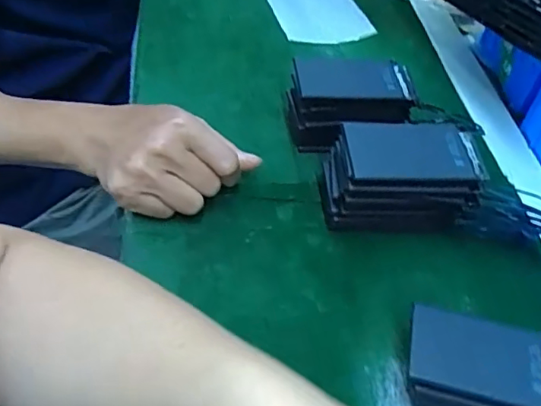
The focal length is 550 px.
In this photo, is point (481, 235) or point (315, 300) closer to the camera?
point (315, 300)

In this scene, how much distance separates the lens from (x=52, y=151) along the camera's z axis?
40.2 cm

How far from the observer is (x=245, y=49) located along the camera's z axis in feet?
1.765

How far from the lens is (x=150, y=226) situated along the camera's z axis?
37.4 centimetres

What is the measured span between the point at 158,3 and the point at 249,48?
0.443ft

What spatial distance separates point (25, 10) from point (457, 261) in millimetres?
491

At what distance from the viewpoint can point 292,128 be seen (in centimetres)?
45.9

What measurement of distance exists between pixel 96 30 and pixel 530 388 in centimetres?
56.2

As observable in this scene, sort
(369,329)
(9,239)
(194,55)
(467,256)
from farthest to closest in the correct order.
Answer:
(194,55) > (467,256) > (369,329) > (9,239)

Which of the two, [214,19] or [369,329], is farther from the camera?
[214,19]

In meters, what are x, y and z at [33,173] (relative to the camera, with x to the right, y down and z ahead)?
(-0.278, -0.034, 0.641)

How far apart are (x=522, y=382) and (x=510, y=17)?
0.282m

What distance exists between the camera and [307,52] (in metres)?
0.554

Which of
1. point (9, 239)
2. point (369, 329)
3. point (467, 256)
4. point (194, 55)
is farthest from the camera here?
point (194, 55)

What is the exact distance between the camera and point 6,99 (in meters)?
0.427

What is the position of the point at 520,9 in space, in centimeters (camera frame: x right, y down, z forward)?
(19.0, -14.6, 41.5)

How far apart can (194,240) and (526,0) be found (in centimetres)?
31.0

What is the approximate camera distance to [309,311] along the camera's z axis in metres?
0.345

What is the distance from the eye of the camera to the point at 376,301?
358 mm

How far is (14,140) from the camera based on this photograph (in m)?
0.409

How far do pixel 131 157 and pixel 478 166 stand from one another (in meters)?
0.220

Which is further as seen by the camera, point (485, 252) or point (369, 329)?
point (485, 252)

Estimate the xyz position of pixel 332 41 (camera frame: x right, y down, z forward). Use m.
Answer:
(0.063, -0.165, 0.559)
